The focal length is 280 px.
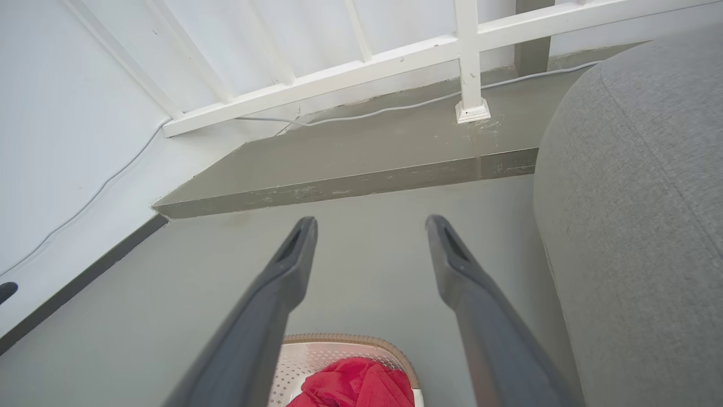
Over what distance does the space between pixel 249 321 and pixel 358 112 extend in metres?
0.809

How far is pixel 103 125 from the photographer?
713 mm

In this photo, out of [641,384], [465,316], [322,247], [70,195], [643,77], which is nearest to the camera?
[465,316]

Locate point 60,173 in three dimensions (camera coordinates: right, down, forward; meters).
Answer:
(-0.812, -0.082, 0.708)

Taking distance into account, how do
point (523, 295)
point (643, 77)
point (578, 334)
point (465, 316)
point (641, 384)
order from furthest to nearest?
point (523, 295) > point (578, 334) > point (643, 77) > point (641, 384) > point (465, 316)

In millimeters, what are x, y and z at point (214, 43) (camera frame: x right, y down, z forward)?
(-439, -481, 813)

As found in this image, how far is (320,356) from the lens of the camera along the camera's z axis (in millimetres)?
390

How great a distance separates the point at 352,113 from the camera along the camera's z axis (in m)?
0.822

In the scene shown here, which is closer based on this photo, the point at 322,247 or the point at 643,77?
the point at 643,77

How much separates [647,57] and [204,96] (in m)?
0.936

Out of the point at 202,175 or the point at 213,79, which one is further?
the point at 202,175

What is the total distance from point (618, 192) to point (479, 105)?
45.9cm

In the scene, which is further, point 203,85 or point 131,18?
point 203,85

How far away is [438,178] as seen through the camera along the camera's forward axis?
605 mm

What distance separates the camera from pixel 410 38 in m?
0.735

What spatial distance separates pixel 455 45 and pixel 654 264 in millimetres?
486

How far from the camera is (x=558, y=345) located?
369 millimetres

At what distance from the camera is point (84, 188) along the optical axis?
758 mm

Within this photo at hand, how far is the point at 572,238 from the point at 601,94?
0.133m

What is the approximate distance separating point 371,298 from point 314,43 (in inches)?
27.80

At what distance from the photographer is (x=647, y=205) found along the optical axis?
6.90 inches

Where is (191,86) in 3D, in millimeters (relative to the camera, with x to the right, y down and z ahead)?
(-482, -335, 776)

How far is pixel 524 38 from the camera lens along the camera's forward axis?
0.483 m
